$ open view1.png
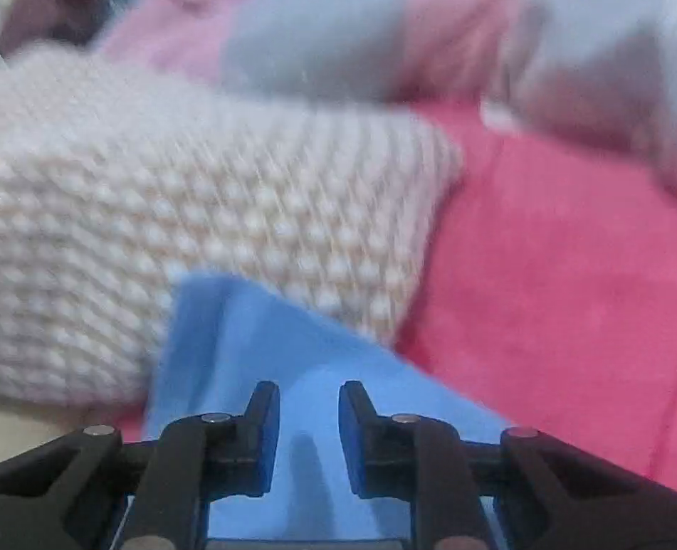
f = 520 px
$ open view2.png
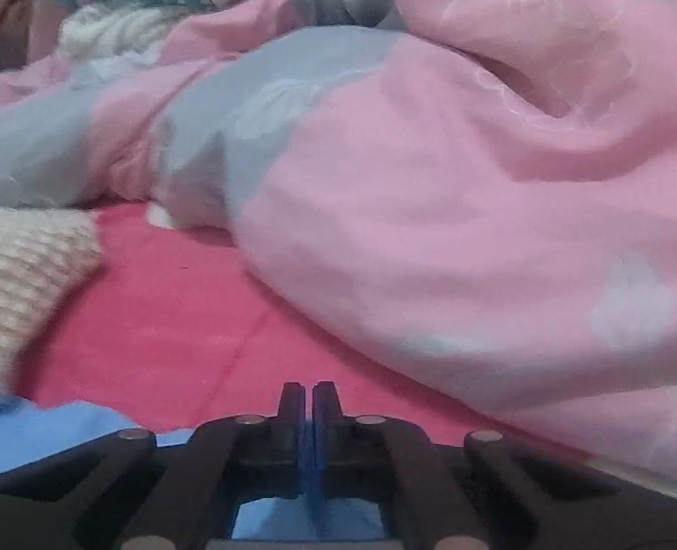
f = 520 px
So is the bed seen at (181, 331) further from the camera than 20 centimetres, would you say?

yes

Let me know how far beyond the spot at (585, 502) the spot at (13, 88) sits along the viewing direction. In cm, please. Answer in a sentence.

It's 48.4 centimetres deeper.

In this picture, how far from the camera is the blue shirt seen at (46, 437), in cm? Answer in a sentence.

It's about 22.4 centimetres away.

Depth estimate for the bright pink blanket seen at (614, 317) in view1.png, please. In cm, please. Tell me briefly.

Close to 19.4 centimetres.

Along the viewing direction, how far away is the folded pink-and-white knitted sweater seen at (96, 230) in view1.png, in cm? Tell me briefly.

Roughly 20.2 centimetres from the viewpoint.

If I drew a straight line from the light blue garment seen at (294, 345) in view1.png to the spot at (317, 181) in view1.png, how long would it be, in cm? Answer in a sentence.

My estimate is 7.2 centimetres.

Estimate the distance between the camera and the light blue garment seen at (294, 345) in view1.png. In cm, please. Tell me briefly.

17.8 centimetres from the camera.

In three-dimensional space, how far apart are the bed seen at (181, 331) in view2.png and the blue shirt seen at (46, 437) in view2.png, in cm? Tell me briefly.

Looks like 9.3 centimetres.

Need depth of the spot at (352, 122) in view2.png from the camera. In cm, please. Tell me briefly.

Close to 25.1 centimetres.

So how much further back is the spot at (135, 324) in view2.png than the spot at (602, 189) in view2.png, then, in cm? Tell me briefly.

10.2 centimetres more distance.

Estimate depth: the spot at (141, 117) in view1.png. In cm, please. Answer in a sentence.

The camera is 23.9 centimetres from the spot at (141, 117) in view1.png.

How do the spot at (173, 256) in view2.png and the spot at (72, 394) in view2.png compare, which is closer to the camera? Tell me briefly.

the spot at (72, 394) in view2.png

